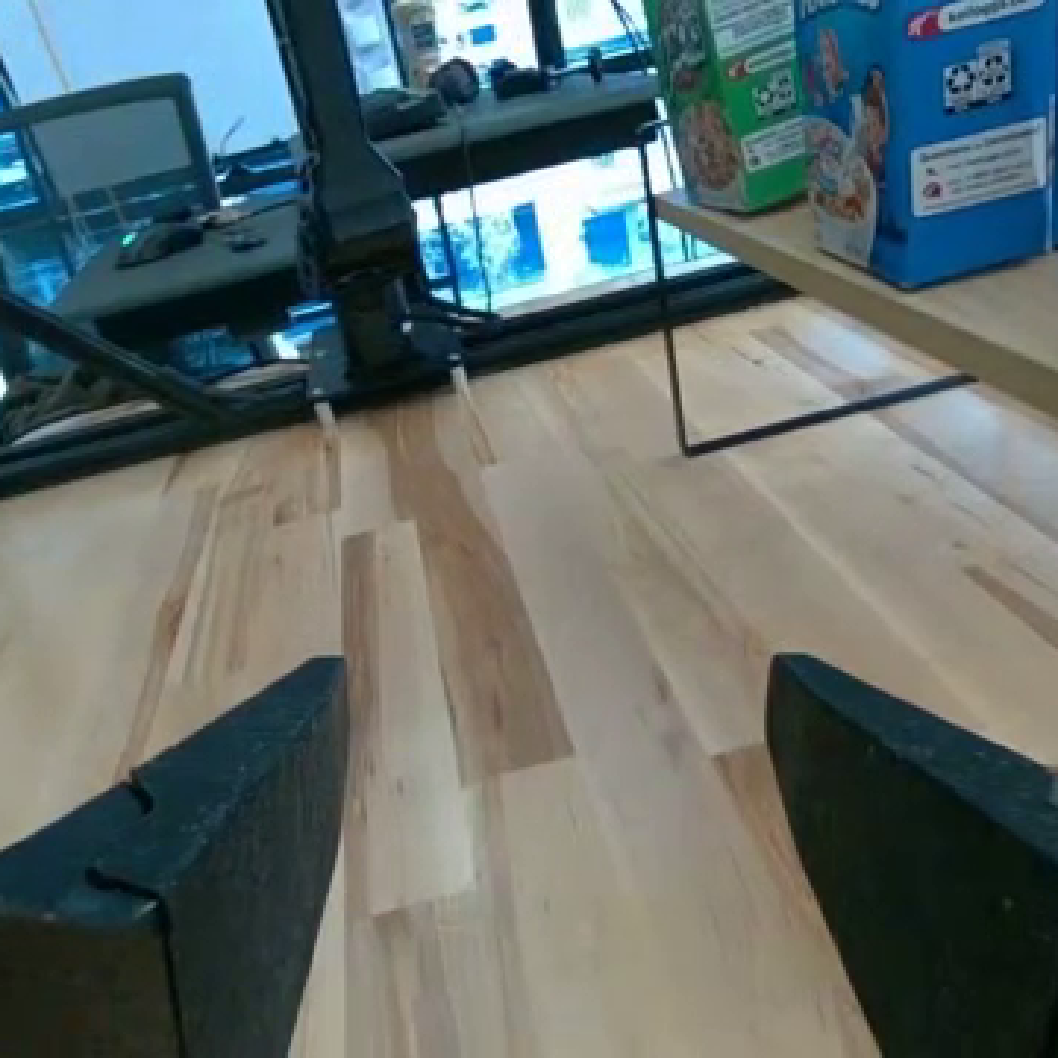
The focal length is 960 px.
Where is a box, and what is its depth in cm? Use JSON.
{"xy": [927, 74], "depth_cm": 24.6}
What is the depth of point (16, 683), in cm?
48.6
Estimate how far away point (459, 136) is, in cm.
107.3
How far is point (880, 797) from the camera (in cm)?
8.0
